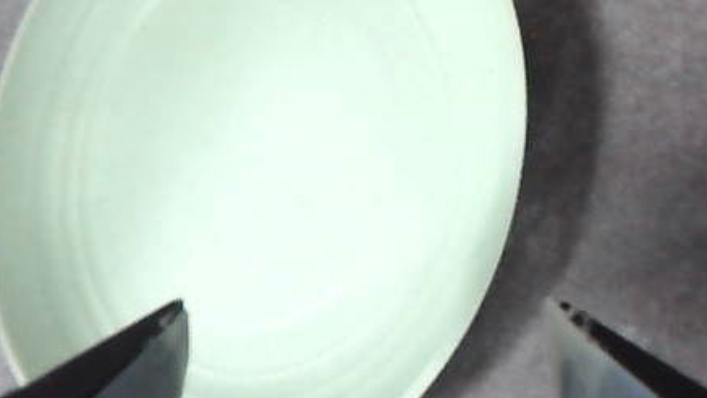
jaw tips to the pale green plate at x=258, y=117 forward along the tool axis:
0.110 m
lateral gap from the gripper to the pale green plate:
0.039 m to the left
required vertical gripper shift to the pale green plate, wrist frame:
0.006 m up
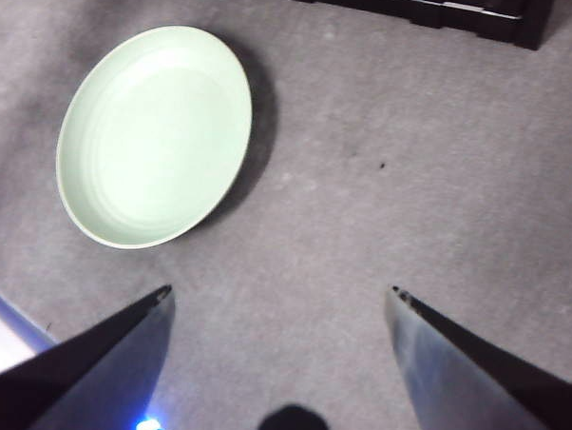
jaw tips to the green plate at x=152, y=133 forward along the tool axis:
0.280 m
lateral gap from the gripper to the green plate:
0.124 m to the left
